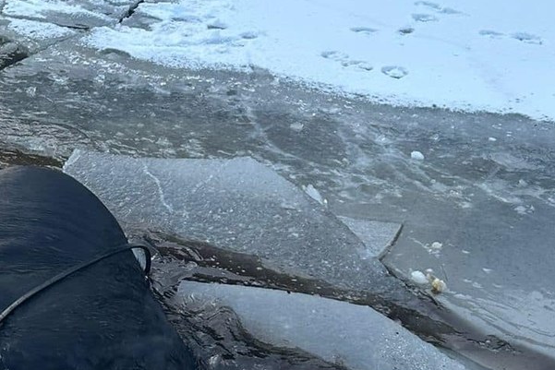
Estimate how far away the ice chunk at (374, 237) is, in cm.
458.6
